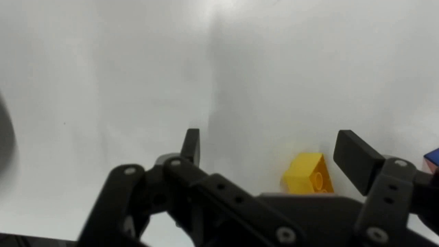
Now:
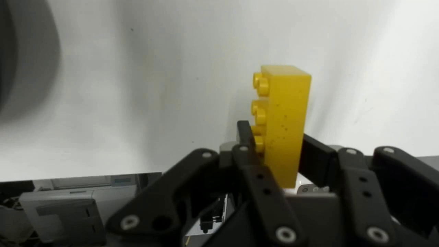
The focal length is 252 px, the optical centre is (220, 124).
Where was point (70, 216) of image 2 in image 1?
out of view
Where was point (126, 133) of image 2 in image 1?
[68, 203]
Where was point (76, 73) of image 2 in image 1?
[27, 151]
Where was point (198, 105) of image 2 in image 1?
hidden
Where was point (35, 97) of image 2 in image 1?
out of view
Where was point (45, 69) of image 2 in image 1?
[5, 147]
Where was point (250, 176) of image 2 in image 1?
on the gripper
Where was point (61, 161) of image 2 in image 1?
[20, 220]
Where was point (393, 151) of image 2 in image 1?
moved
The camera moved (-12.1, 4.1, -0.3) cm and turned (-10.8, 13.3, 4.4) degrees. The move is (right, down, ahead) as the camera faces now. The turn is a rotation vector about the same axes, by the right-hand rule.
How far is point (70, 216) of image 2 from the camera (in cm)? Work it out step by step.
Match in image 1: out of view, so can't triangulate
Estimated depth ≈ 96.5 cm
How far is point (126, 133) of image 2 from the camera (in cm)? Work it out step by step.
Match in image 1: (68, 203)
Lens distortion: small
Corrected for the turn = (68, 203) rotated by (10.8, -13.3, -4.4) degrees = (-9, 178)
Parallax in x = -9 - 126 = -135 px
Pixels from centre = -9 - 220 = -229 px
Depth = (focal length * move right - pixels from centre * move ahead) / parallax = (252 * (-12.1) - (-229) * (-0.3)) / (-135) = (-3049.2 - 68.7) / (-135) = -3117.9 / (-135) = 23.1 cm
